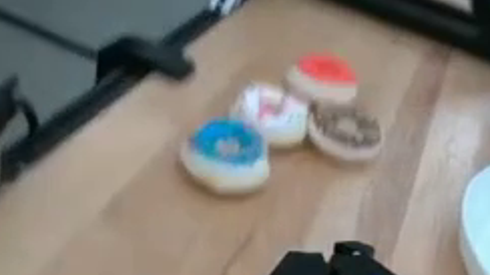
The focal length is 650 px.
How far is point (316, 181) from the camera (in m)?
0.369
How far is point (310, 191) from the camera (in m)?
0.360
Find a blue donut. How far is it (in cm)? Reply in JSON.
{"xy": [225, 141], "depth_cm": 35.1}
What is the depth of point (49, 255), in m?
0.277
